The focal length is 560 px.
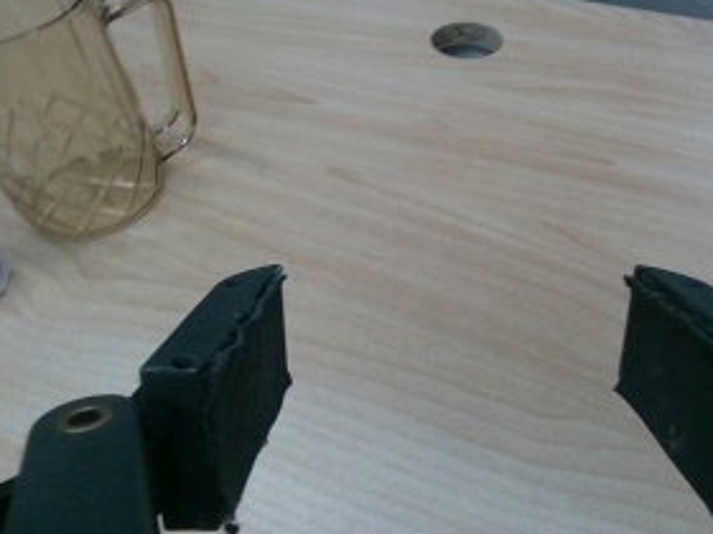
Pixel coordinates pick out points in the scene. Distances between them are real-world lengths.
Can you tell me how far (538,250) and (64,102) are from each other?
21.3 cm

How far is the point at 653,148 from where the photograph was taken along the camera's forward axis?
0.288 meters

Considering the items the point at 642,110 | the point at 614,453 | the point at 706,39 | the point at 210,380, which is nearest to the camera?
the point at 210,380

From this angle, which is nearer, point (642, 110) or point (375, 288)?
point (375, 288)

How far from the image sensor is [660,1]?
58.93 inches

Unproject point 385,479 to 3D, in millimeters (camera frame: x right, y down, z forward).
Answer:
(11, 74, 192)

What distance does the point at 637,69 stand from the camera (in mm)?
336

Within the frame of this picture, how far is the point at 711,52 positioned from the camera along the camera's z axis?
342mm

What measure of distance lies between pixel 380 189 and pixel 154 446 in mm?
228

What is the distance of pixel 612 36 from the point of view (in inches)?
14.29

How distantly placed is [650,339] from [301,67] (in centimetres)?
32.6

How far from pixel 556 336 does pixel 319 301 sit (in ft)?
0.331

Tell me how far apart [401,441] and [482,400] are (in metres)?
0.034

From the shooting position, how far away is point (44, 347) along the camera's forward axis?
24.2 cm

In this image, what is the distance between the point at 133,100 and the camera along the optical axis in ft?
0.882

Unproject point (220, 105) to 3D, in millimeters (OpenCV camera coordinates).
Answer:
(-82, -99, 346)

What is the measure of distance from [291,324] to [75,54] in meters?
0.138

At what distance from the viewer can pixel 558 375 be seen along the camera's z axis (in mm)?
209

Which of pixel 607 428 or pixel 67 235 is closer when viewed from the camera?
pixel 607 428

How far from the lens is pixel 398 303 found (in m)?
0.238

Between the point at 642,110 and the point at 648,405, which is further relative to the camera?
the point at 642,110

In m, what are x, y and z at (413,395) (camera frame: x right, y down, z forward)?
(0.022, 0.049, 0.211)

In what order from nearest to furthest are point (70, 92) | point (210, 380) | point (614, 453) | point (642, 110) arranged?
point (210, 380)
point (614, 453)
point (70, 92)
point (642, 110)
